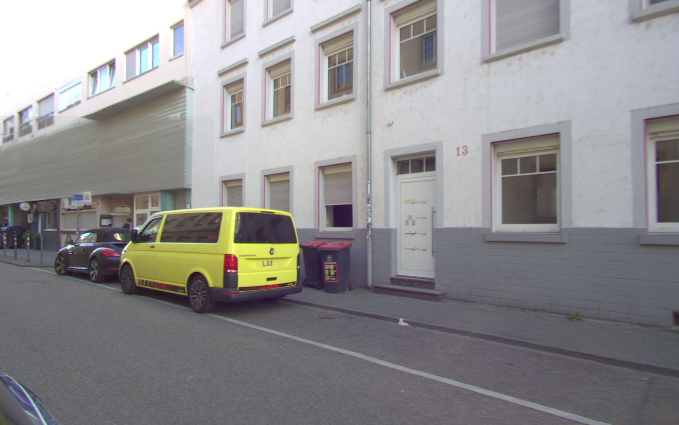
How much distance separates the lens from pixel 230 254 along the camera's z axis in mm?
6426

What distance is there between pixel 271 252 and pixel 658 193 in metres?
6.08

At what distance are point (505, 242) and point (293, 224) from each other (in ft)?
12.9

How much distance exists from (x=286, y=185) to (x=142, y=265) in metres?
4.22

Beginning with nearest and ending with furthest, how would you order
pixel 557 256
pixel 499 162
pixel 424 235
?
pixel 557 256 → pixel 499 162 → pixel 424 235

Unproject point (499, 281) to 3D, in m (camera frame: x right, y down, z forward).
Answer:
(2.82, 1.19, 6.72)

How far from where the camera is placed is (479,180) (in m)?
7.05

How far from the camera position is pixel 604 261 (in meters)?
5.76

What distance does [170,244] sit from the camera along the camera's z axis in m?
7.49

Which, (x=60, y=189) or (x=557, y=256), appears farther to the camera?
(x=60, y=189)

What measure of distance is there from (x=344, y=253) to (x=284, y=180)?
136 inches

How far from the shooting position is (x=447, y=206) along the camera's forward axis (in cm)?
743

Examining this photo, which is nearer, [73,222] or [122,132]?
[122,132]

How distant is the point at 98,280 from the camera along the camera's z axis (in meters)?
10.1

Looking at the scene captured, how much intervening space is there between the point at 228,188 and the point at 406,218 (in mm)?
6733

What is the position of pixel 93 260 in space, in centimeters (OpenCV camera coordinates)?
(-663, 124, 1021)

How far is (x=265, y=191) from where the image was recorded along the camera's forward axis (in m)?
11.2

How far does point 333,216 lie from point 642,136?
6.68 meters

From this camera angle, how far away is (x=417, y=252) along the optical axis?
319 inches

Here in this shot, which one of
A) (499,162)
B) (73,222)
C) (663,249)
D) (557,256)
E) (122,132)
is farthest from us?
(73,222)

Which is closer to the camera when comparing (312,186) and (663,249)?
(663,249)

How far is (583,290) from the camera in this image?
232 inches

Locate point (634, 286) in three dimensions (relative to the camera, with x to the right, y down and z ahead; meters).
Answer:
(4.25, 1.04, 5.52)
